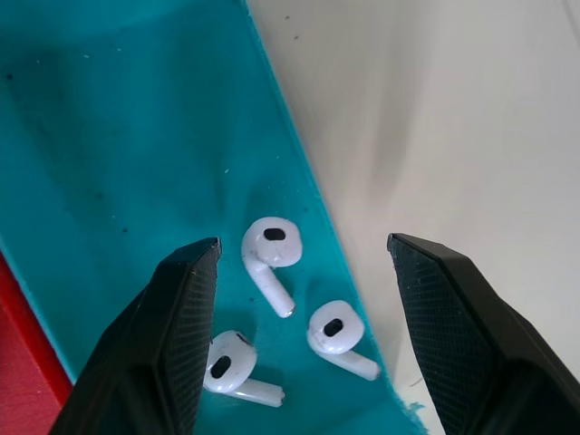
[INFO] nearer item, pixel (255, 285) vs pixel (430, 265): pixel (430, 265)
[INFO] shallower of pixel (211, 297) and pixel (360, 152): pixel (211, 297)
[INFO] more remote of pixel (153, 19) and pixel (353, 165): pixel (353, 165)
